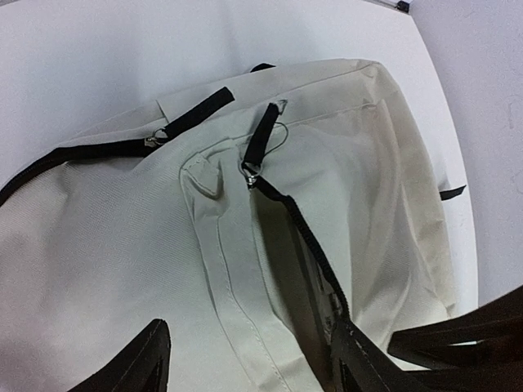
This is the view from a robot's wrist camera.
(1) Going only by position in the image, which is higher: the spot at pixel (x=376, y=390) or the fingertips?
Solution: the fingertips
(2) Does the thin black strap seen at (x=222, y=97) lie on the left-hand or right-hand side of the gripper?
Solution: left
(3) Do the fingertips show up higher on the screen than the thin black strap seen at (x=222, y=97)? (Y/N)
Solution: N
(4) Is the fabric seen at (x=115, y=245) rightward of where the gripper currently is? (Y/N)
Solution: N
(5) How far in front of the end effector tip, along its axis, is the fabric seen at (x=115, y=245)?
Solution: 6 cm
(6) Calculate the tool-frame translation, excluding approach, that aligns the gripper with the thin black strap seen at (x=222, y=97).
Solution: left 2 cm, then up 7 cm
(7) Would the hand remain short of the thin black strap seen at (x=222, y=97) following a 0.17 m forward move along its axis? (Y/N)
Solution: N
